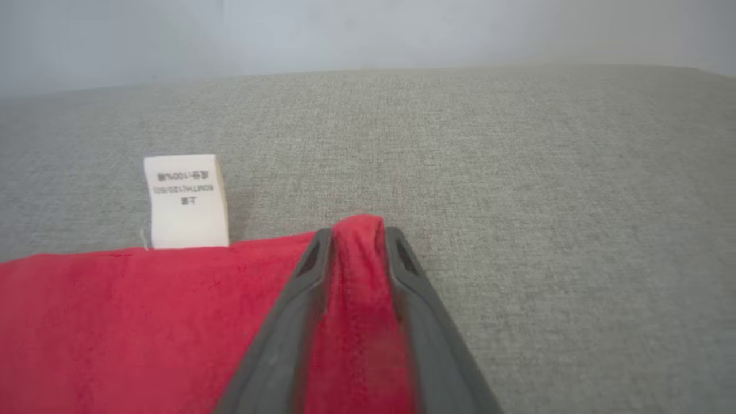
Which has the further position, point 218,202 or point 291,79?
point 291,79

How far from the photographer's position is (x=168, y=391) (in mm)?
82

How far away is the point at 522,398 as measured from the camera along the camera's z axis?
79 millimetres

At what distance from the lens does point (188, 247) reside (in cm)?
10.2

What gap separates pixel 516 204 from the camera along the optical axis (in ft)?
0.380

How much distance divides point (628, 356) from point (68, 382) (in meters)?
0.176

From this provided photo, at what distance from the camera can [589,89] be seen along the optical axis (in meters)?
0.167

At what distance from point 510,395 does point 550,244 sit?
5.7 cm

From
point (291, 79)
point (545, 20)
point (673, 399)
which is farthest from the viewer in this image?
point (545, 20)

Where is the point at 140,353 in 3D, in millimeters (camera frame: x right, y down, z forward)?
(-74, 41, 88)

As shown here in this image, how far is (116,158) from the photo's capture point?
140mm

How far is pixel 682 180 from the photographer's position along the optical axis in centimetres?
12.4

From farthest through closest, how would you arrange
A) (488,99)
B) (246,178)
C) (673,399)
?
(488,99), (246,178), (673,399)

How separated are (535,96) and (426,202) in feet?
0.352

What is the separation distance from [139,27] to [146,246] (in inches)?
12.49

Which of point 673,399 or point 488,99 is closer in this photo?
point 673,399

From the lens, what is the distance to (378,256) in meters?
0.105

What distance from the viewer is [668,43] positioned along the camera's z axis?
0.284 meters

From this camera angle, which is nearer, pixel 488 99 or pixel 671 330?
pixel 671 330

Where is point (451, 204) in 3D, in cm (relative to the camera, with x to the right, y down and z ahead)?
(3.4, -1.0, 11.7)

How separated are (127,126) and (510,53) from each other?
354mm

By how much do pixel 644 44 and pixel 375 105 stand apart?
345 mm

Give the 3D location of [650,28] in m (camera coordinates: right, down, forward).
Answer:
(0.294, -0.207, 0.274)
